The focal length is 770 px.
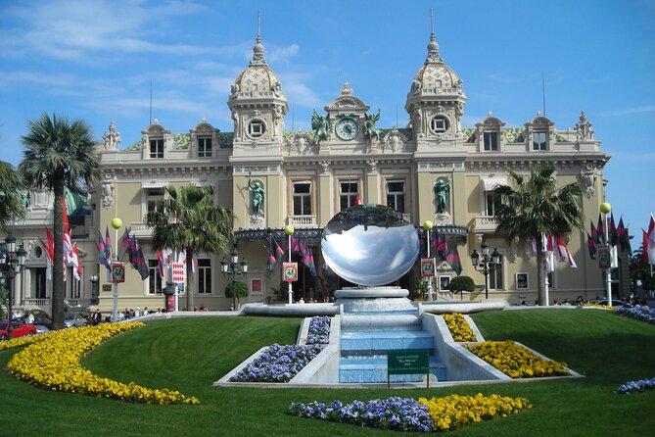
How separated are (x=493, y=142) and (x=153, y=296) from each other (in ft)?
88.2

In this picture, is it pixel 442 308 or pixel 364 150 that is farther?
pixel 364 150

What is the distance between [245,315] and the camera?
107 feet

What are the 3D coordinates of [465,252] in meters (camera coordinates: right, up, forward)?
(9.66, -2.36, 54.09)

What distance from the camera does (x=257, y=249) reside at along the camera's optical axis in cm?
5459

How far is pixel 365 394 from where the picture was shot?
56.8 feet

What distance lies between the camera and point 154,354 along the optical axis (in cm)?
2495

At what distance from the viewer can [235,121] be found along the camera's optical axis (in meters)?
55.4

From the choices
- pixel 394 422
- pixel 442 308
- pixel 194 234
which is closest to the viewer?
pixel 394 422

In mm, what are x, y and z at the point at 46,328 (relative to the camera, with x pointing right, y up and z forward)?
(-14583, -5716, 40125)

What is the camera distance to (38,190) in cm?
3738

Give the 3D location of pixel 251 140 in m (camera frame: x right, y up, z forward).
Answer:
(-5.42, 5.52, 54.88)

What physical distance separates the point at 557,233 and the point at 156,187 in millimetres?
29878

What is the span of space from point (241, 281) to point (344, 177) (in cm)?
1038

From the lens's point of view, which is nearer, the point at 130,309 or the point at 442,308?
the point at 442,308

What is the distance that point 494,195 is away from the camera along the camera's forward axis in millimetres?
55188

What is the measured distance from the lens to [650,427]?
12172 mm

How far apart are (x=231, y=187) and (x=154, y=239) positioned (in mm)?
14592

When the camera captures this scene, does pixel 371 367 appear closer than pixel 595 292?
Yes

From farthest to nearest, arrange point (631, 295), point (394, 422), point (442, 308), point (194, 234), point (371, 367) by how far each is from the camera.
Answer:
point (631, 295) → point (194, 234) → point (442, 308) → point (371, 367) → point (394, 422)

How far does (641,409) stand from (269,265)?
36.9 meters

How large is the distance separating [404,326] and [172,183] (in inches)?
1252

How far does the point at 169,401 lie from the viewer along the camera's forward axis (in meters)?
16.0
